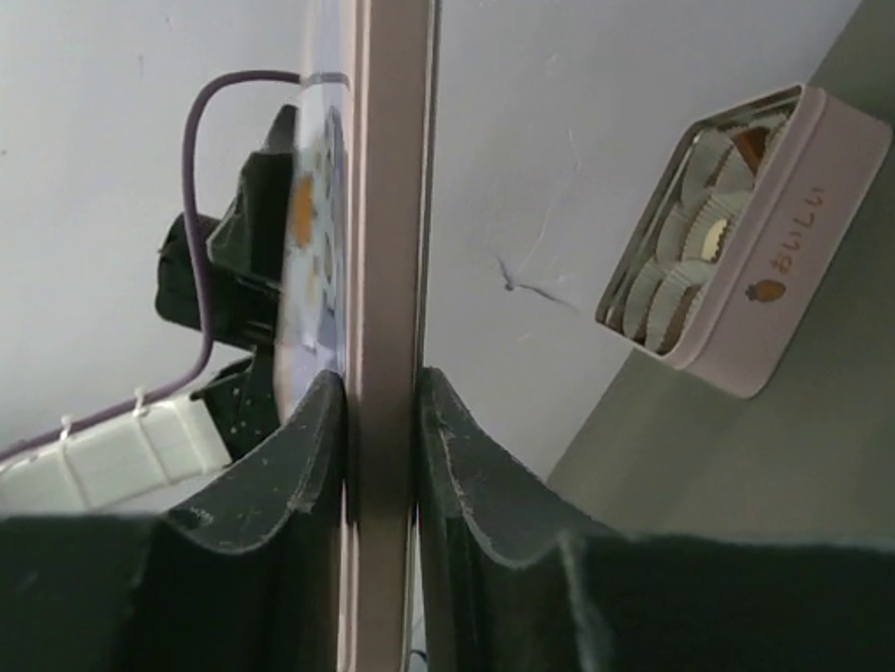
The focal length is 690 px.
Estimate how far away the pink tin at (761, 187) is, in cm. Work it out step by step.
True size ≈ 17.7 cm
Edges: (671, 365), (813, 88)
Size in pixels = √((813 - 671)² + (365 - 88)²) = 311 px
Depth = focal length · true size / size in pixels = 690 · 17.7 / 311 = 39.3 cm
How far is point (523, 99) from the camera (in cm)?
61.4
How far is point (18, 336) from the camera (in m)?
0.782
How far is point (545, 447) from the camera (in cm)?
74.6
